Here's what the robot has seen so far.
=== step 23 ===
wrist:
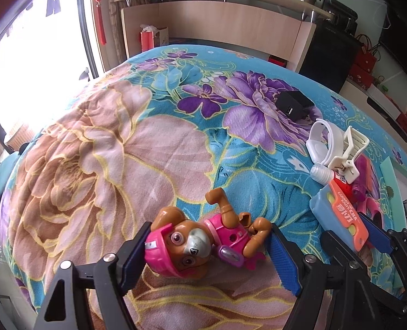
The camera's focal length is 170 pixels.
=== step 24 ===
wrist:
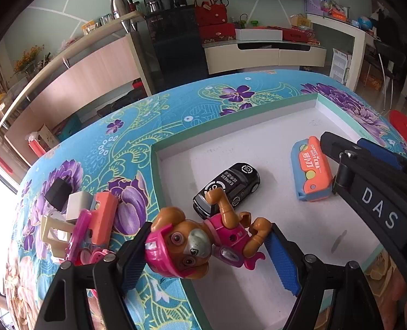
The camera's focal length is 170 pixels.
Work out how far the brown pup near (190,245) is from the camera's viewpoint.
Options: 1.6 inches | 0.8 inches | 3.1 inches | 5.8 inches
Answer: 3.1 inches
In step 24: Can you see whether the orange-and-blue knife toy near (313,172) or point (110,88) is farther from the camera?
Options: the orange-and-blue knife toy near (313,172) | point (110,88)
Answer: point (110,88)
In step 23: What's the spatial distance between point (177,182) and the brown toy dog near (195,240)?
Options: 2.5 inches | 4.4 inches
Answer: 2.5 inches
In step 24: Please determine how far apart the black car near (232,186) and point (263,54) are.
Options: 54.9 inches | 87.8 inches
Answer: 54.9 inches
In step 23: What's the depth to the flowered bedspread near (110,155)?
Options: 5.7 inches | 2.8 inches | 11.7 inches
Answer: 5.7 inches
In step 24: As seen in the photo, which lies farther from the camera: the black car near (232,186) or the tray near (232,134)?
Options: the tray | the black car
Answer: the tray
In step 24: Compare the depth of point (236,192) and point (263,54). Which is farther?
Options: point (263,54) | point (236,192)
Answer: point (263,54)
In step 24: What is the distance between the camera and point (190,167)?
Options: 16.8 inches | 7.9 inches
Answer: 7.9 inches
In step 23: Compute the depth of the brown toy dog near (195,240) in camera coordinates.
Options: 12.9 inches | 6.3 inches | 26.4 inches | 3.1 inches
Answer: 3.1 inches
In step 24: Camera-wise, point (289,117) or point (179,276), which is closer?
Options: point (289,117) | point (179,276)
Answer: point (179,276)
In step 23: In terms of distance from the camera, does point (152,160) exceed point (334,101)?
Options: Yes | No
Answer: No
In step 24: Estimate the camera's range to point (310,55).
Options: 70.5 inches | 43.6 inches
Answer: 43.6 inches
